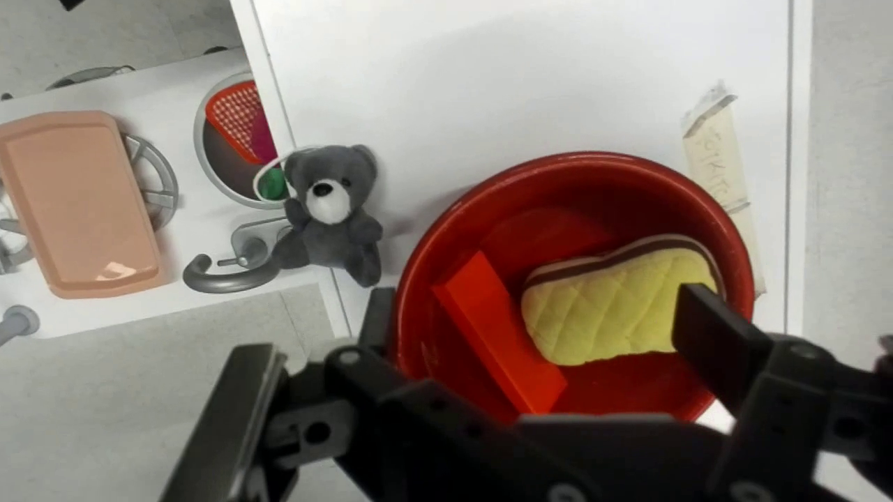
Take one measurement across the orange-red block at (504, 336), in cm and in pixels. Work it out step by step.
True size ~ 2.7 cm
Edge pixels: (477, 355), (522, 325)
Apparent size = sqrt((522 - 477)**2 + (355 - 325)**2) = 54 px
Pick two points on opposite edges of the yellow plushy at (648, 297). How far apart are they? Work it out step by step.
True size ~ 8.8 cm
Edge pixels: (526, 331), (721, 278)
Apparent size = sqrt((721 - 526)**2 + (331 - 278)**2) = 202 px
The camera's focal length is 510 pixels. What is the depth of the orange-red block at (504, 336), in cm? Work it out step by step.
Distance from the camera = focal length * true size / apparent size = 510 * 2.7 / 54 = 25.5 cm
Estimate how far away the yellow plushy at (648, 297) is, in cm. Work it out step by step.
Distance from the camera = focal length * true size / apparent size = 510 * 8.8 / 202 = 22.2 cm
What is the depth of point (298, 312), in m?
1.26
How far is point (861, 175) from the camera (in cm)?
111.5
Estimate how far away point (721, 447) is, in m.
0.08
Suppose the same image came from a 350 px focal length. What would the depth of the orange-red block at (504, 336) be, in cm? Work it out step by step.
Distance from the camera = focal length * true size / apparent size = 350 * 2.7 / 54 = 17.5 cm
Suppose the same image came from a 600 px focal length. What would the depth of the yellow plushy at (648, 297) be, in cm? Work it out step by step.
Distance from the camera = focal length * true size / apparent size = 600 * 8.8 / 202 = 26.1 cm
